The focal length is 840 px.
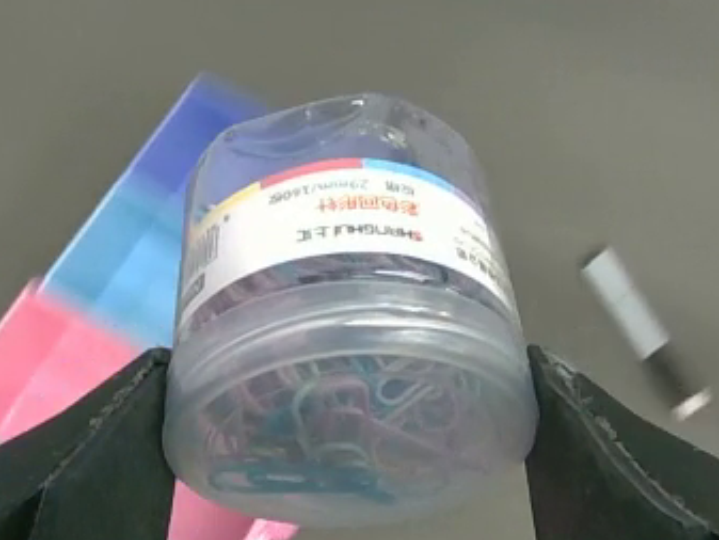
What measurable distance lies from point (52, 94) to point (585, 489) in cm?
52.0

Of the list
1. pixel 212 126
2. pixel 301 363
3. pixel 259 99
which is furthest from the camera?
pixel 259 99

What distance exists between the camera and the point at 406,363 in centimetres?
11.9

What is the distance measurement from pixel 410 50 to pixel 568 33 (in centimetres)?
11.4

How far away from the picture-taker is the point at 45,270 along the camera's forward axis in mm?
502

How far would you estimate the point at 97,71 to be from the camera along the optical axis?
1.823ft

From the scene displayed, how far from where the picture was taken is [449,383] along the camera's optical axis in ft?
0.399

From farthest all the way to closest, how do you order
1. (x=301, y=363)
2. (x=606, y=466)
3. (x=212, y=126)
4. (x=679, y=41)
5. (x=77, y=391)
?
(x=679, y=41), (x=212, y=126), (x=77, y=391), (x=301, y=363), (x=606, y=466)

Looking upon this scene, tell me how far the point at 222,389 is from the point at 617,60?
0.528 metres

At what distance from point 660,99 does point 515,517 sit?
30.2cm

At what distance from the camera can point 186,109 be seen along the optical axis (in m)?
0.474

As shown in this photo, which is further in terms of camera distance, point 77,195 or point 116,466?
point 77,195

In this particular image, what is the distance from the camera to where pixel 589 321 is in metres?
0.512

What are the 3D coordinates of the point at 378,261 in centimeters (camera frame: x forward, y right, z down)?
(12.5, 0.3, -0.1)

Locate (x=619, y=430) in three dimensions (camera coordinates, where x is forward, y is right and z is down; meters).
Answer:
(0.103, 0.032, 0.020)

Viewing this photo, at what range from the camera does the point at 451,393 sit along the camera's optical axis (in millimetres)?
123

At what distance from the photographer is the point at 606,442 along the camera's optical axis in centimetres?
9.9

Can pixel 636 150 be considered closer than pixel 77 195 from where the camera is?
No

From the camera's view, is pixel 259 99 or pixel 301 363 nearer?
pixel 301 363

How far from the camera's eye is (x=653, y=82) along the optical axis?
578 millimetres

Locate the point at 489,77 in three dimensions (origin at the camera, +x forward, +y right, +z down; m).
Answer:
(0.571, 0.089, -0.132)

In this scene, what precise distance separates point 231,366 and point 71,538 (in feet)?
0.121

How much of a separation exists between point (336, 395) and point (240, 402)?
1.4 centimetres
